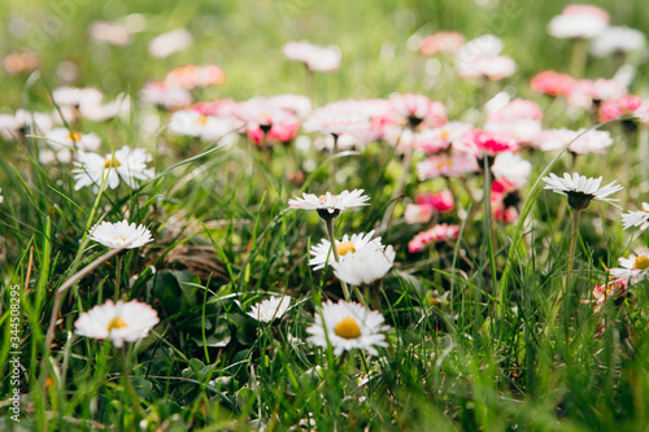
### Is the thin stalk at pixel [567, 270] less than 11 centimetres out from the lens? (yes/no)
no

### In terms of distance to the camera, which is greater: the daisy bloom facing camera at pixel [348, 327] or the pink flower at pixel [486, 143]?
the pink flower

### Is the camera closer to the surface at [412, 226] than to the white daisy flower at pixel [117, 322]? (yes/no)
no

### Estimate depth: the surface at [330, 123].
around 34.5 centimetres

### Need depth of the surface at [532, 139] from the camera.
around 35.5 centimetres

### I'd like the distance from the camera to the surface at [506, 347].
around 27.4 centimetres

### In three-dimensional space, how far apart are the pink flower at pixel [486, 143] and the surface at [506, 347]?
around 8.0 centimetres

